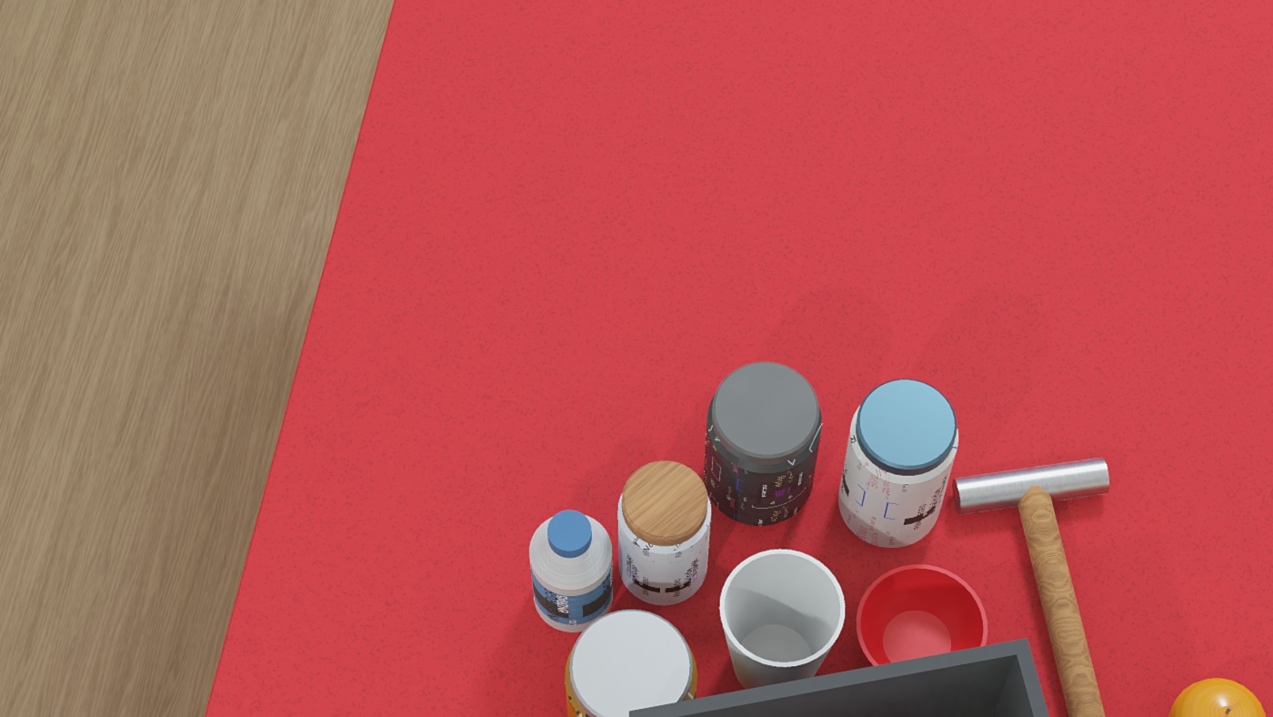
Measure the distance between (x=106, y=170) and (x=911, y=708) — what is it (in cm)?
148.6

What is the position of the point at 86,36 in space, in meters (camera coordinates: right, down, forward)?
(-0.642, -0.376, 2.916)

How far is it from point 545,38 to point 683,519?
0.498 metres

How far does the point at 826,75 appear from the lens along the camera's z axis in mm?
1992

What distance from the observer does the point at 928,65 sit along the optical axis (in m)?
1.996

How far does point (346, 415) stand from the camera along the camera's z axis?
1857 mm

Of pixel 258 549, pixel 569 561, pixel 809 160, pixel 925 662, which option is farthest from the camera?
pixel 809 160

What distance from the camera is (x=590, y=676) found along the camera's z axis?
1.662 m

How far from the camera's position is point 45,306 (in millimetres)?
2757

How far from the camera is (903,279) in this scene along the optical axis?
6.264ft

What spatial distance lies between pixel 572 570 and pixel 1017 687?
0.310 m

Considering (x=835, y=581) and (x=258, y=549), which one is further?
(x=258, y=549)

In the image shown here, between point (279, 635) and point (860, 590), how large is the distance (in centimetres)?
41.7

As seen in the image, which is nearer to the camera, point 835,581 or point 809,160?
point 835,581

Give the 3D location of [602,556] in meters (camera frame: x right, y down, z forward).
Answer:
(-0.023, 0.135, 1.709)

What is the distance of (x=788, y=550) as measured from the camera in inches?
66.68

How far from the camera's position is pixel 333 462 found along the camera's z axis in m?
1.840
